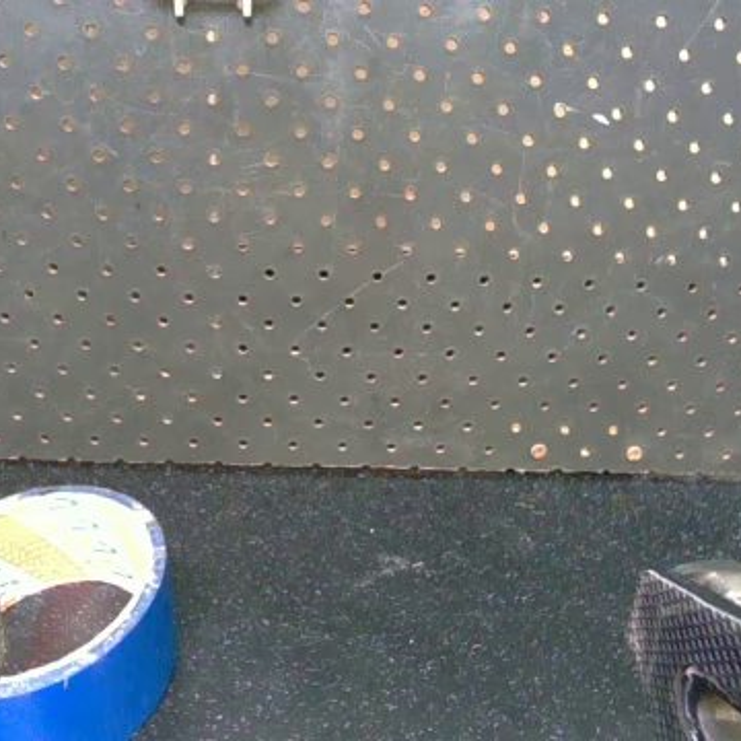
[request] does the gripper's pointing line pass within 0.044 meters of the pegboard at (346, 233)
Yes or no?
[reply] Yes.
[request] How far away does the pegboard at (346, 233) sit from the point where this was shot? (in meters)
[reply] Approximately 0.312 meters.
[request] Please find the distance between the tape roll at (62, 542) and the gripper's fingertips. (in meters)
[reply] Approximately 0.208 meters.
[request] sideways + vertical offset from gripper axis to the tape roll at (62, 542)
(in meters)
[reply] Left: 0.107 meters, down: 0.116 meters.
